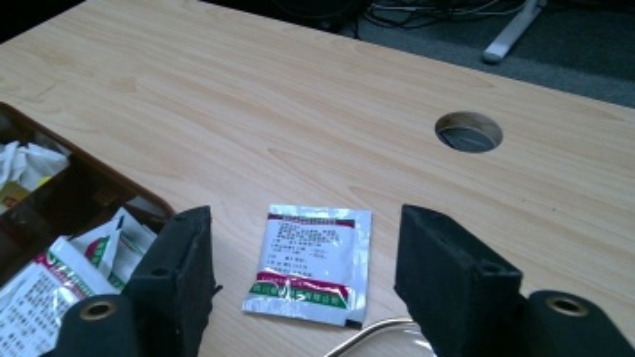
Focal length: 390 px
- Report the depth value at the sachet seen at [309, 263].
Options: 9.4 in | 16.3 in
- 9.4 in
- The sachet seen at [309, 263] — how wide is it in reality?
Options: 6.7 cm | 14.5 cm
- 6.7 cm
